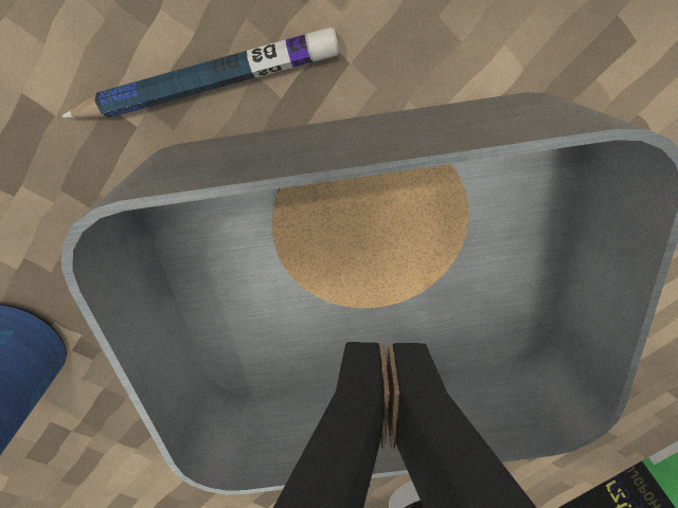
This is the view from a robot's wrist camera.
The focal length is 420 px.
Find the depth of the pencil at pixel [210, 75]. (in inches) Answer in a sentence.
The distance from the camera to the pencil at pixel [210, 75] is 6.1 inches.
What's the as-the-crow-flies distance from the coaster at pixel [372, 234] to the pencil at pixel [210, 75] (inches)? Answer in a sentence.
The pencil at pixel [210, 75] lies at a distance from the coaster at pixel [372, 234] of about 3.6 inches.
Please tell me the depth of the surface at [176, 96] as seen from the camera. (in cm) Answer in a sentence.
Looking through the camera, the surface at [176, 96] is about 16.0 centimeters away.
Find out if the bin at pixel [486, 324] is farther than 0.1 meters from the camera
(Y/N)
Y
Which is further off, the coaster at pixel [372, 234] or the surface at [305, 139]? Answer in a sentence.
From the camera's viewpoint, the farther of the coaster at pixel [372, 234] and the surface at [305, 139] is the coaster at pixel [372, 234].
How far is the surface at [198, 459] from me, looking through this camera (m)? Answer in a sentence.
Measured from the camera, the surface at [198, 459] is 0.202 meters away.
